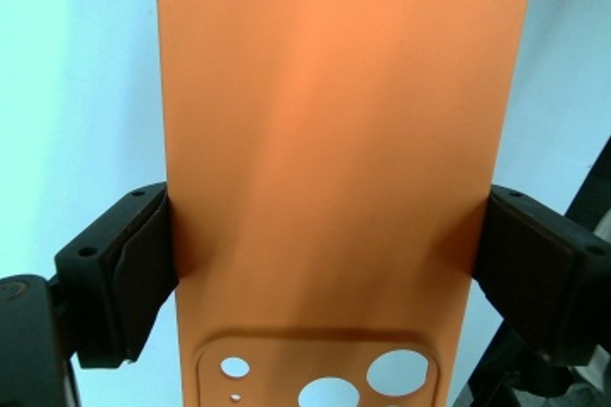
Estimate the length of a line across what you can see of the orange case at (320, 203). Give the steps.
Physical size ~ 6.8 cm
Endpoints: (172, 203), (484, 203)
Size in pixels = 484 - 172 = 312 px
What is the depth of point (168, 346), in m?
0.250
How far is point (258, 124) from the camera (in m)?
0.074
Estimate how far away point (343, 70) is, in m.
0.071
